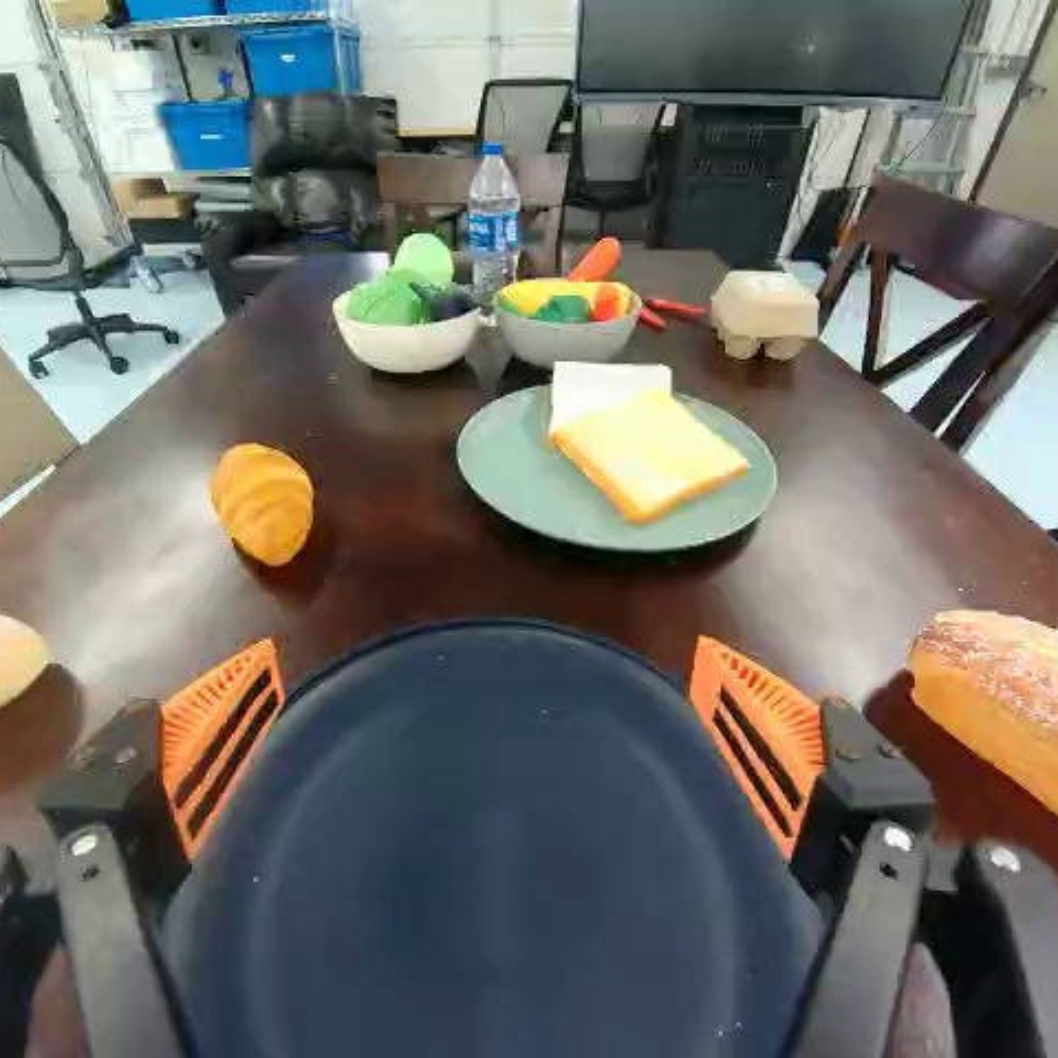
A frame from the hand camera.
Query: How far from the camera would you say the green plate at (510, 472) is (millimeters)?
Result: approximately 433 millimeters
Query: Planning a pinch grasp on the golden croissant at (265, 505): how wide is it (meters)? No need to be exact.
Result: approximately 0.08 meters
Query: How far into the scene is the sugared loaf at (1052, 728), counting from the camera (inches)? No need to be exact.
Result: approximately 9 inches
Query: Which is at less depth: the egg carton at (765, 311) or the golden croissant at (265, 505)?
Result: the golden croissant
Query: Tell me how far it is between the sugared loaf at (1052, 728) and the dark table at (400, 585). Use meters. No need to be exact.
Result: approximately 0.33 meters
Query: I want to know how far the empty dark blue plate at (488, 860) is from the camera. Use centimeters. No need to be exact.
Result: approximately 22 centimeters
